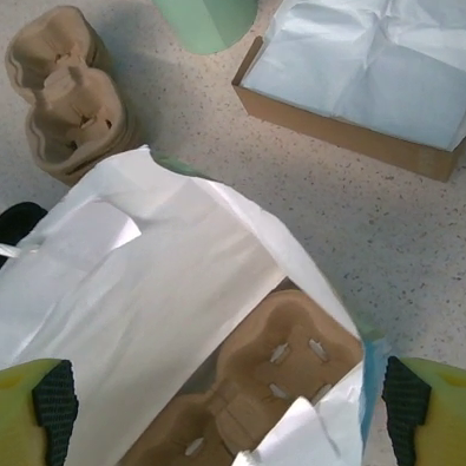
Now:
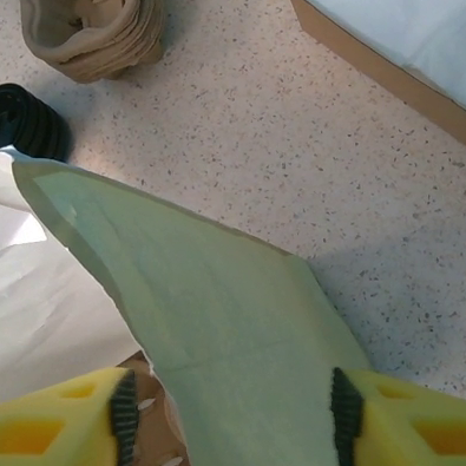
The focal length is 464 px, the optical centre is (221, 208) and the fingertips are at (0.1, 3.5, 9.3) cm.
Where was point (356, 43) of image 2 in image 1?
[293, 109]
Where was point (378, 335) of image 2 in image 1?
[373, 320]
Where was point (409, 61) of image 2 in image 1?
[333, 112]
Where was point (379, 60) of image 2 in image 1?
[312, 117]
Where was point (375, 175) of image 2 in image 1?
[333, 201]
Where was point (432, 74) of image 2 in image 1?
[351, 117]
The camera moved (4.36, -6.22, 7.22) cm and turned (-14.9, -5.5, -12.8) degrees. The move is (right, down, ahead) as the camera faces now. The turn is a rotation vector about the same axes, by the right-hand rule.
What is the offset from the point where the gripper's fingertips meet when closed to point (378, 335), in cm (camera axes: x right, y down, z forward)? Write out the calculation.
Same point in image 1: (373, 320)
Lens distortion: small
Corrected for the turn = (373, 320) rotated by (14.9, 5.5, 12.8) degrees = (402, 235)
Shift in y = 235 − 335 = -100 px
Pixels from centre = 235 − 208 = 27 px
Depth = (focal length × move down − pixels from centre × move ahead) ÷ shift = (464 × (-6.22) − 27 × 7.22) ÷ (-100) = (-2886.08 − 194.94) ÷ (-100) = -3081.02 ÷ (-100) = 30.8 cm
Right of the camera = (x − centre x) × depth ÷ focal length = (378 − 221) × 30.8 ÷ 464 = 10.4 cm
Down from the camera = (y − centre y) × depth ÷ focal length = (335 − 208) × 30.8 ÷ 464 = 8.4 cm
From the fingertips = (right, down, depth) − fingertips = (10.4, 8.4, 30.8) − (0.1, 3.5, 9.3) = (10.3, 4.9, 21.5) cm
Between the fingers? no
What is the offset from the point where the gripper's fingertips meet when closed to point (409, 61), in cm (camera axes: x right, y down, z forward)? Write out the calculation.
Same point in image 1: (333, 112)
Lens distortion: small
Corrected for the turn = (333, 112) rotated by (14.9, 5.5, 12.8) degrees = (429, 9)
Shift in y = 9 − 61 = -52 px
Pixels from centre = 9 − 208 = -199 px
Depth = (focal length × move down − pixels from centre × move ahead) ÷ shift = (464 × (-6.22) − (-199) × 7.22) ÷ (-52) = (-2886.08 − (-1436.78)) ÷ (-52) = -1449.3 ÷ (-52) = 27.9 cm
Right of the camera ≈ 11.5 cm
Down from the camera ≈ -8.9 cm
From the fingertips = (right, down, depth) − fingertips = (11.5, -8.9, 27.9) − (0.1, 3.5, 9.3) = (11.4, -12.4, 18.6) cm
Between the fingers? no
